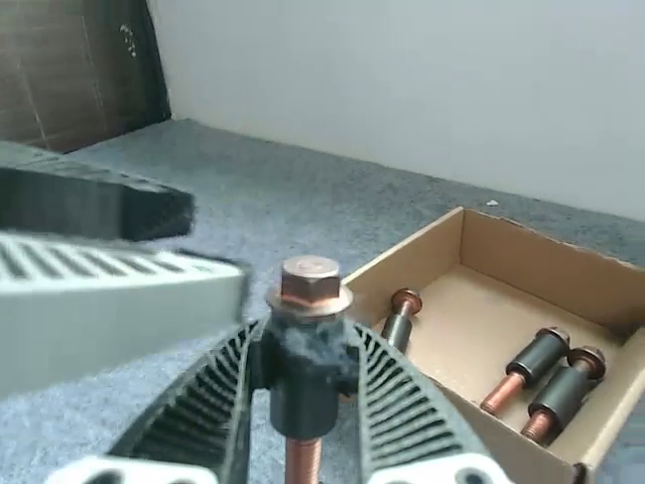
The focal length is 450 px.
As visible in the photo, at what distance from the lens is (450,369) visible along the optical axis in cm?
27.3

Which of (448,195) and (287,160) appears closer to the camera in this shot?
(448,195)

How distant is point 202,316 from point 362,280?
0.202 metres

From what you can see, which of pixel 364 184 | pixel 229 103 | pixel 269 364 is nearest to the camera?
pixel 269 364

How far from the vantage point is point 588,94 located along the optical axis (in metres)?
0.394

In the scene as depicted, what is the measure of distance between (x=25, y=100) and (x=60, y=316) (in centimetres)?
65.4

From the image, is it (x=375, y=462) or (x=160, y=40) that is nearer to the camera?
(x=375, y=462)

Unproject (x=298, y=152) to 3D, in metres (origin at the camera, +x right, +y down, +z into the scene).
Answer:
(-0.046, -0.118, 0.594)

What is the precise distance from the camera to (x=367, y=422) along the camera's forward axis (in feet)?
0.279

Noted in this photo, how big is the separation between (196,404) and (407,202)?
1.308 ft

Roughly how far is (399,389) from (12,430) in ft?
0.862

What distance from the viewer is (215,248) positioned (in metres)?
0.406

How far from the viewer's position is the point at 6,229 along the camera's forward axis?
3.97 inches

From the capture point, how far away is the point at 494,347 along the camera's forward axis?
0.941 feet

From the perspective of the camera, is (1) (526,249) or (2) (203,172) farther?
(2) (203,172)

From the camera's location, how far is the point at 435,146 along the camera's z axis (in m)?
0.501

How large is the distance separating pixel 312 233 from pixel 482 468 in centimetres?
35.3

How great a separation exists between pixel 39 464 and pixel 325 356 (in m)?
0.218

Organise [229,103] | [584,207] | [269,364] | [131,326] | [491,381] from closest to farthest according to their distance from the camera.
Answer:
[131,326] → [269,364] → [491,381] → [584,207] → [229,103]

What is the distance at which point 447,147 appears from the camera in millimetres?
493

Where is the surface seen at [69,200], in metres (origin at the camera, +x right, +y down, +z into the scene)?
(-0.061, -0.010, 0.105)

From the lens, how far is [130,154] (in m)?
0.615

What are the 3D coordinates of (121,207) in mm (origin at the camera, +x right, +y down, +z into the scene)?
(-51, -9, 109)
